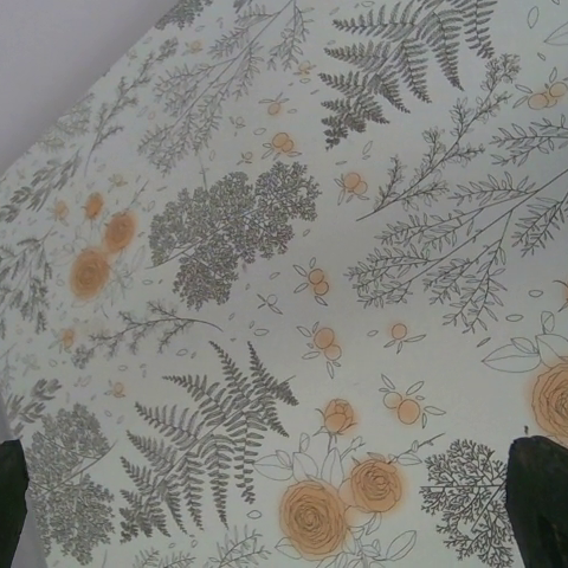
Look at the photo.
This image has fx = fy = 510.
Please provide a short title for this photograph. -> Botanical Print with Orange Blooms
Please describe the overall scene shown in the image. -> A pale surface printed with dark fern fronds, leafy sprigs and orange flowers and berries fills most of the view. A plain greyish area occupies the upper left corner, and dark gripper fingers appear at the lower left and right edges. No separate objects are evident on the patterned surface.
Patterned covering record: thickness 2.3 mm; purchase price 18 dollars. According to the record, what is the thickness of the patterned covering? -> 2.3 mm
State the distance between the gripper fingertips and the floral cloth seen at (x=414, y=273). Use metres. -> Looks like 0.207 m.
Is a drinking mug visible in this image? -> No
